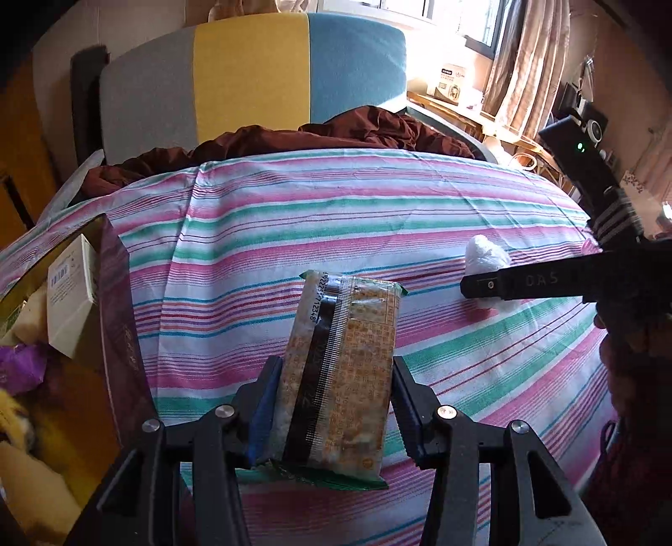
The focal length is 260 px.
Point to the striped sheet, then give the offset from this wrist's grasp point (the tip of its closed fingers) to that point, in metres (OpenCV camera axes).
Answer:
(336, 219), offset (0.003, -0.108, 0.120)

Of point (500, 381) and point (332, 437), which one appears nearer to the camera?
point (332, 437)

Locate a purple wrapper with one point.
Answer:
(21, 370)

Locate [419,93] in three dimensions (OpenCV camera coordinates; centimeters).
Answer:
(44.9, -104.3, 100.1)

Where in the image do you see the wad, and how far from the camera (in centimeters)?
(487, 256), 18.2 centimeters

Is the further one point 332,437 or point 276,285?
point 276,285

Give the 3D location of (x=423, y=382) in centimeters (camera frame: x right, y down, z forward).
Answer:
(5.9, 5.9, 15.6)

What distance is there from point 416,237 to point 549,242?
0.869 ft

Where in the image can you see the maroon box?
[122,319]

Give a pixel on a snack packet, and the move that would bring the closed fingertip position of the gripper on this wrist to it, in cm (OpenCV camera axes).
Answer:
(340, 349), offset (0.3, -1.1, -2.4)

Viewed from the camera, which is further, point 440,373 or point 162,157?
point 162,157

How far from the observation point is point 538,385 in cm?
15.5

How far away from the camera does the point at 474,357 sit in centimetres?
17.0

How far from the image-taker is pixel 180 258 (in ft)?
0.669

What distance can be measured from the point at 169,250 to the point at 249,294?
0.105 meters

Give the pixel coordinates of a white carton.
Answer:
(72,294)

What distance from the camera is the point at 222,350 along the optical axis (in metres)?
0.160

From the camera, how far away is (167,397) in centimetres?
13.1

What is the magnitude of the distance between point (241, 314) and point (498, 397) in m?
0.199

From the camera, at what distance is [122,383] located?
0.362 feet

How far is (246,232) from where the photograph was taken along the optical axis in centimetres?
22.9

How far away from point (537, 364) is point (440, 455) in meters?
0.184

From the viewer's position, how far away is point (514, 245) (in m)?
0.272
